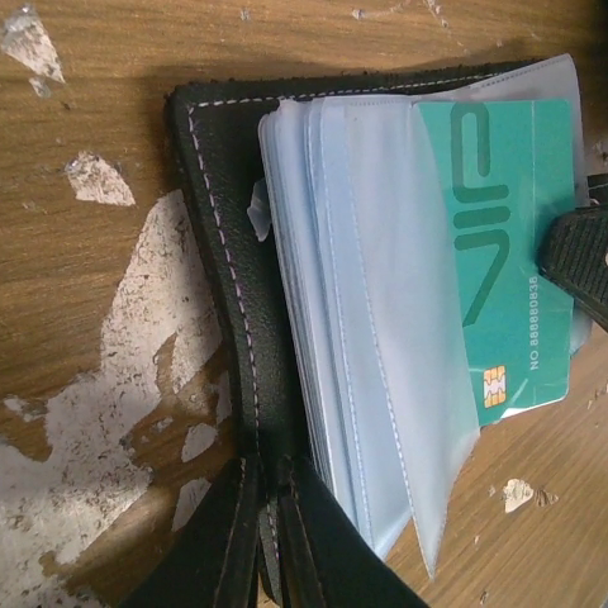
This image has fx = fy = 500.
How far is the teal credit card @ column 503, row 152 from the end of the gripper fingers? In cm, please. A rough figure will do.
10cm.
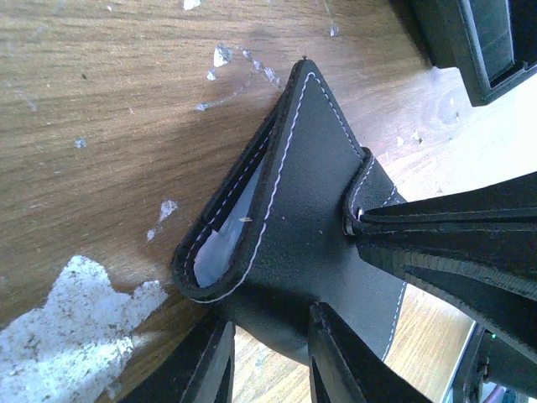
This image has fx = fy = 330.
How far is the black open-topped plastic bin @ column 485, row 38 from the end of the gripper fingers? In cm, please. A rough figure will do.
17cm.
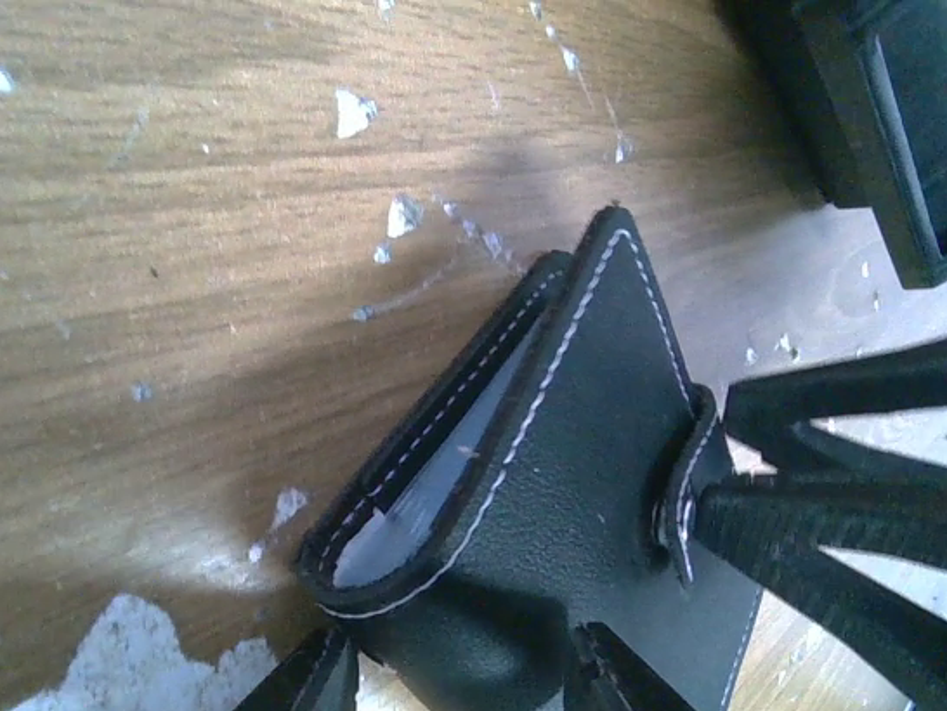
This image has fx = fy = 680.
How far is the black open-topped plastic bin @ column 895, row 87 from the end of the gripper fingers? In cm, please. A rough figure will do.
15cm.
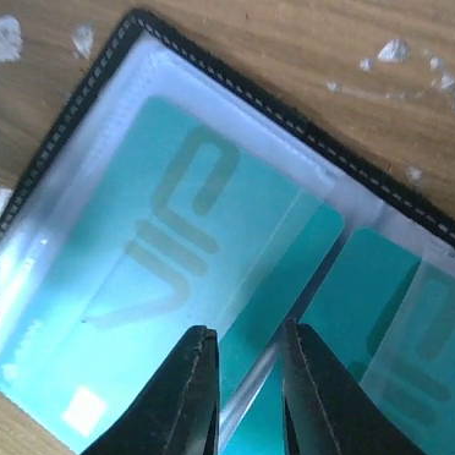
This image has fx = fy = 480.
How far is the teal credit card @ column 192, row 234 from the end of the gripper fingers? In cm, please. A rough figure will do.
3cm.
